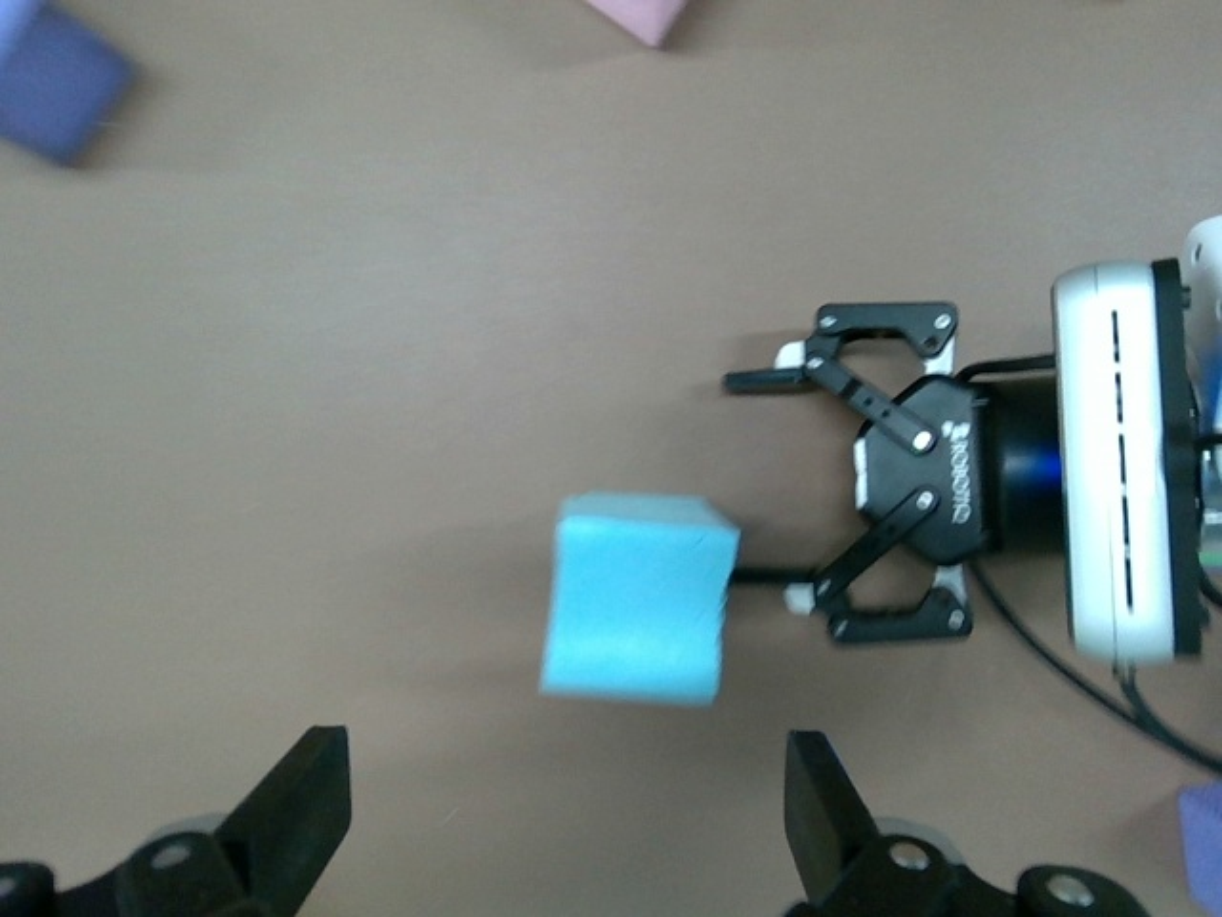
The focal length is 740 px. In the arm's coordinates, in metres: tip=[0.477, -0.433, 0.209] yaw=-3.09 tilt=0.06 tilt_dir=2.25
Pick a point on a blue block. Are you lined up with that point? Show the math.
Blue block: pixel (642, 558)
Spot straight below the gripper: (578, 611)
Error right in the image: about 0.023 m
Error up in the image: about 0.018 m
Image right, in the arm's axes = (cos(yaw), sin(yaw)) = (cos(-3.09), sin(-3.09)) = (-0.999, -0.052)
Image up, in the arm's axes = (-sin(yaw), cos(yaw)) = (0.052, -0.999)
Move = error right * image right + error up * image up = 0.023 * (-0.999, -0.052) + 0.018 * (0.052, -0.999) = (-0.022, -0.019) m
New position = tip + move = (0.477, -0.433) + (-0.022, -0.019) = (0.455, -0.452) m
Length of the move = sqrt((-0.022)^2 + (-0.019)^2) = 0.029 m
Lined up (within 0.02 m)? 0.029 >= 0.02, so no
